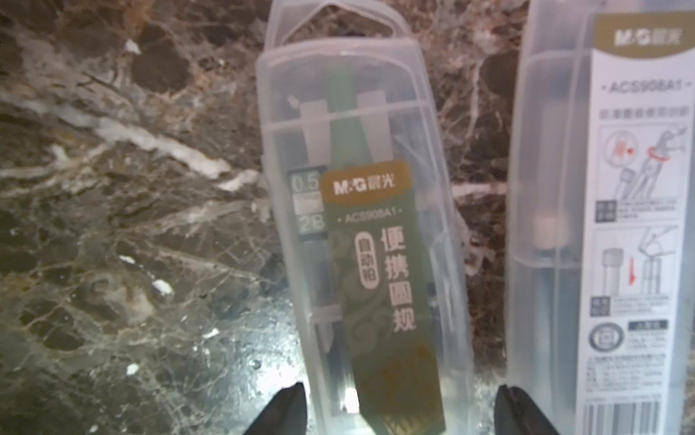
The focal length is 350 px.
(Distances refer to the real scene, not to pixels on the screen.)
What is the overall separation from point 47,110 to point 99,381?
3.12 inches

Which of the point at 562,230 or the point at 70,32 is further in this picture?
the point at 70,32

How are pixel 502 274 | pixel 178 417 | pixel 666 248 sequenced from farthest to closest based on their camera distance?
pixel 178 417, pixel 502 274, pixel 666 248

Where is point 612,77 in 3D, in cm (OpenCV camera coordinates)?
(6.0, -3.0, 7.0)

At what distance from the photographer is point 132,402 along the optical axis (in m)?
0.128

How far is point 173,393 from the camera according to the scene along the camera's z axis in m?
0.125

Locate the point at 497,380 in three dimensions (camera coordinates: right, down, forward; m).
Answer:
(0.048, 0.048, 0.109)

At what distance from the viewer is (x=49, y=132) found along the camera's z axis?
0.113 meters

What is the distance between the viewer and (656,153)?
2.82 inches

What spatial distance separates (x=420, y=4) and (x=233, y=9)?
0.050m

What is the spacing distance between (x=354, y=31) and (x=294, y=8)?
0.056 ft

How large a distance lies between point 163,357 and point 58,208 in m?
0.052

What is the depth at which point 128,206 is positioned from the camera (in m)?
0.114

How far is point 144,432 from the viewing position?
0.426ft

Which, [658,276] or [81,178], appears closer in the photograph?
[658,276]

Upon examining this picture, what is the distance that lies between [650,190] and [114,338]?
0.518 feet

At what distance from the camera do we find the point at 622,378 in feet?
0.274

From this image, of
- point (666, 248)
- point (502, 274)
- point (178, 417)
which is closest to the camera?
point (666, 248)

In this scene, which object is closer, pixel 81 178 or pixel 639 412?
pixel 639 412

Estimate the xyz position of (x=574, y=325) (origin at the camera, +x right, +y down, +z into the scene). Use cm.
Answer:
(5.9, 2.6, 8.4)

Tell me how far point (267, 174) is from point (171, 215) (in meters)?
0.032

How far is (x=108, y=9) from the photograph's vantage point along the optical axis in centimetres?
10.2

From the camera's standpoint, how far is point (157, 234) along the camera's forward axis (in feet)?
0.375
